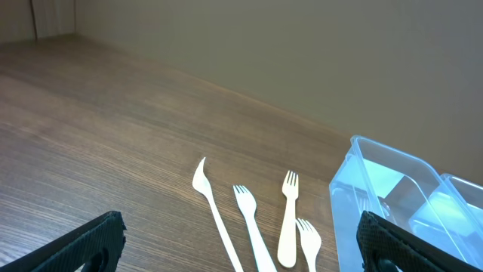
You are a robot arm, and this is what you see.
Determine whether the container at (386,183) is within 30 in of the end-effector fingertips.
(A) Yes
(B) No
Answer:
A
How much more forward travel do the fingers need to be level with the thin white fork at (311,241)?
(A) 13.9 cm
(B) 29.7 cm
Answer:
A
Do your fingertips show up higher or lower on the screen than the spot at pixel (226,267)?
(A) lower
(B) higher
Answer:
B
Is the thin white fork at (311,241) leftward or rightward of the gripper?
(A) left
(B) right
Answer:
B
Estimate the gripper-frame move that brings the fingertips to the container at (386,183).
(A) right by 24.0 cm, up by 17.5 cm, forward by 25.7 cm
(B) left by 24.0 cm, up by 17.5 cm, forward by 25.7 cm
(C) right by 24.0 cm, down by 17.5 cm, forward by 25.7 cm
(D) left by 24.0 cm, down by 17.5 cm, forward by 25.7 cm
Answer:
C
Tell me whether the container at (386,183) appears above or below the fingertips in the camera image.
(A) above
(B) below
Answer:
A
